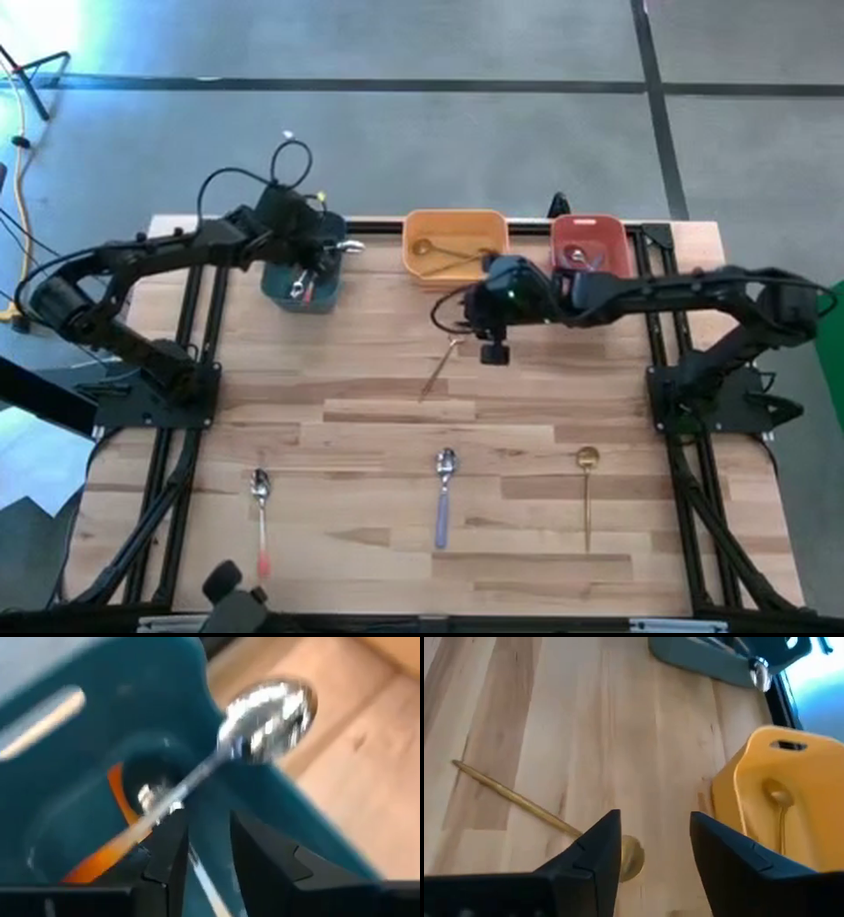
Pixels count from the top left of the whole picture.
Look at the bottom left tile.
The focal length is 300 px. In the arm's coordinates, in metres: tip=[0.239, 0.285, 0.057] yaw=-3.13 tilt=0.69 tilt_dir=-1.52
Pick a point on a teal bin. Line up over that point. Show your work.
Teal bin: pixel (26, 795)
Where the gripper would land: (206, 840)
Error right in the picture: about -0.091 m
Error up in the picture: about 0.019 m
Picture right, in the arm's axes = (cos(yaw), sin(yaw)) = (cos(-3.13), sin(-3.13)) = (-1.000, -0.012)
Picture up, in the arm's axes = (-sin(yaw), cos(yaw)) = (0.012, -1.000)
Move = error right * picture right + error up * picture up = -0.091 * (-1.000, -0.012) + 0.019 * (0.012, -1.000) = (0.091, -0.018) m
New position = tip + move = (0.239, 0.285) + (0.091, -0.018) = (0.330, 0.267) m
Length of the move = sqrt(0.091^2 + (-0.018)^2) = 0.093 m
Already lined up (within 0.02 m)? 0.093 >= 0.02, so no
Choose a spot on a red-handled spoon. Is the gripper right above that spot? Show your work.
Red-handled spoon: pixel (256, 723)
Where the gripper would land: (206, 840)
Error right in the picture: about 0.023 m
Error up in the picture: about 0.047 m
Picture right, in the arm's axes = (cos(yaw), sin(yaw)) = (cos(-3.13), sin(-3.13)) = (-1.000, -0.012)
Picture up, in the arm's axes = (-sin(yaw), cos(yaw)) = (0.012, -1.000)
Move = error right * picture right + error up * picture up = 0.023 * (-1.000, -0.012) + 0.047 * (0.012, -1.000) = (-0.022, -0.047) m
New position = tip + move = (0.239, 0.285) + (-0.022, -0.047) = (0.217, 0.238) m
Length of the move = sqrt((-0.022)^2 + (-0.047)^2) = 0.052 m
Lined up (within 0.02 m)? 0.052 >= 0.02, so no
